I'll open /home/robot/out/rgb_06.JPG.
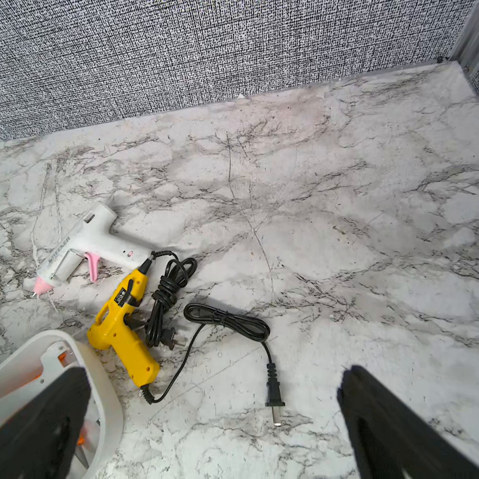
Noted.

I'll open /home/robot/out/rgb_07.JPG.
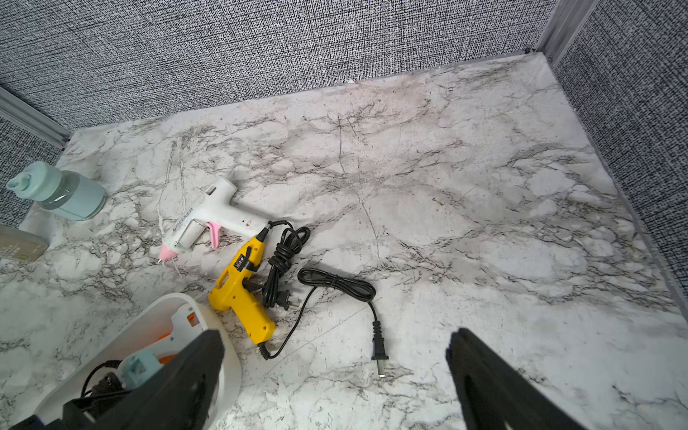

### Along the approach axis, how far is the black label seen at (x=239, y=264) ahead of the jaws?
22.3 centimetres or so.

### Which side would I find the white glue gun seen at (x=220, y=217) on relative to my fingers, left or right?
Left, no doubt.

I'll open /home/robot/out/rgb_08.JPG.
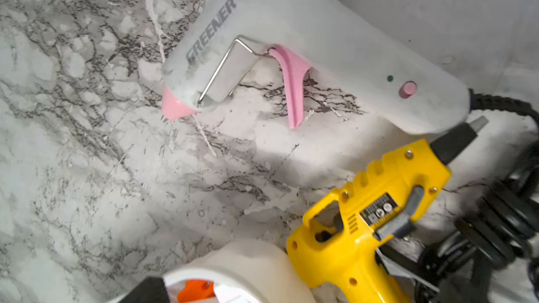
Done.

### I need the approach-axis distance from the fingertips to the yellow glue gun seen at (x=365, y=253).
Something like 5.5 centimetres.

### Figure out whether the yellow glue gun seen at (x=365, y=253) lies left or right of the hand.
I'm going with right.

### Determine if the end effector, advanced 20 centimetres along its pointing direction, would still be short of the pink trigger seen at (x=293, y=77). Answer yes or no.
No.

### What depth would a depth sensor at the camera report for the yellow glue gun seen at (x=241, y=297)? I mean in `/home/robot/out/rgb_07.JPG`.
Maybe 34.3 centimetres.

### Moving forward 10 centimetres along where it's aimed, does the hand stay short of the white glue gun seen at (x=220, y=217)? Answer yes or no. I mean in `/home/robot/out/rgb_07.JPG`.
Yes.

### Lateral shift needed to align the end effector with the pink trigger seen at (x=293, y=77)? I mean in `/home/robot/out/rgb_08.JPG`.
0.7 centimetres to the left, roughly.

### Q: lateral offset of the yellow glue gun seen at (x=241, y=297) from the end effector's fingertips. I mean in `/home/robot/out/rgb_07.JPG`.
It comes to 13.6 centimetres to the left.

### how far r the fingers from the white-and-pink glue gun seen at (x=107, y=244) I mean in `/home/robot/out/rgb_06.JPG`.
My estimate: 35.9 centimetres.

